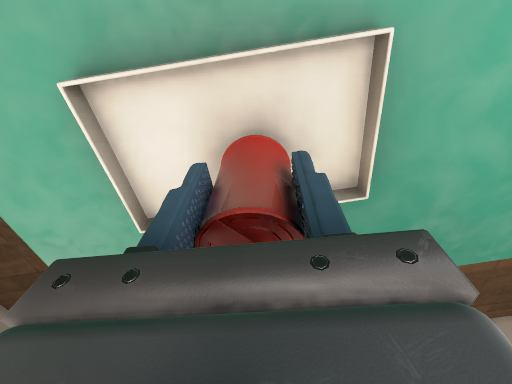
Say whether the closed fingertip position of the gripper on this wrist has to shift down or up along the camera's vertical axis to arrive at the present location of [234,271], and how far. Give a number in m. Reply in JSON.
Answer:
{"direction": "down", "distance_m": 0.034}

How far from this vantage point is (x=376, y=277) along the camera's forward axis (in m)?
0.053

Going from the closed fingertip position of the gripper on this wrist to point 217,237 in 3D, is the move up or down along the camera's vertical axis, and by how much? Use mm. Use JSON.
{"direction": "down", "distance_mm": 36}

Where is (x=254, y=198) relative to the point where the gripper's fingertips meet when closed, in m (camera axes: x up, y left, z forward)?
(-0.017, -0.003, -0.043)

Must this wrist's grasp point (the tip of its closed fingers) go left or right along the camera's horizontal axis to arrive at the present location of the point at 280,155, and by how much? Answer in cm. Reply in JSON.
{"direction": "right", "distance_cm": 2.1}

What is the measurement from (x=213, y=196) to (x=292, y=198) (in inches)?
1.70

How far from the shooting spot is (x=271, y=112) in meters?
0.189

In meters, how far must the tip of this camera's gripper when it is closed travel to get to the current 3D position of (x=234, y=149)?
0.026

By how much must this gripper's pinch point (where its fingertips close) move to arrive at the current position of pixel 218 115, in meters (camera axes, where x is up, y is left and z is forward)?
(0.047, 0.026, 0.035)

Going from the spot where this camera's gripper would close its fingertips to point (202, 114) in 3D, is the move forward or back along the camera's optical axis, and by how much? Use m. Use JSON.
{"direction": "forward", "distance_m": 0.034}

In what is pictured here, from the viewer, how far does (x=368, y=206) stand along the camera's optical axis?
25.3 centimetres

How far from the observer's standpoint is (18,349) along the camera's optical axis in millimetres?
50

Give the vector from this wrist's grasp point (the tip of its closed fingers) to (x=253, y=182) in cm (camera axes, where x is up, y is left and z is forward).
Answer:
(-0.9, -0.2, -3.1)

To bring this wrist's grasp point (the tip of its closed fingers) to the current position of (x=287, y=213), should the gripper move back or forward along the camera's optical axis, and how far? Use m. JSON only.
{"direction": "back", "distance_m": 0.043}

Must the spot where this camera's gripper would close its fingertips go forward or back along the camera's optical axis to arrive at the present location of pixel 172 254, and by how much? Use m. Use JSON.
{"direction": "back", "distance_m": 0.084}

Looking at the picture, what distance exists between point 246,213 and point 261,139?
8.4 centimetres

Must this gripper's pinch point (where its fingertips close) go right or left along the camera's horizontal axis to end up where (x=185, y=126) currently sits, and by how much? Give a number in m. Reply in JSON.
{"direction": "left", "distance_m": 0.054}

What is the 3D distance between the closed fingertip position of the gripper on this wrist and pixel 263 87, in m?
0.071

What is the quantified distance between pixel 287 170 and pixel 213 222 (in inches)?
2.74

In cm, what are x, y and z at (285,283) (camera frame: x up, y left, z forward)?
(-2.2, -0.7, 5.5)
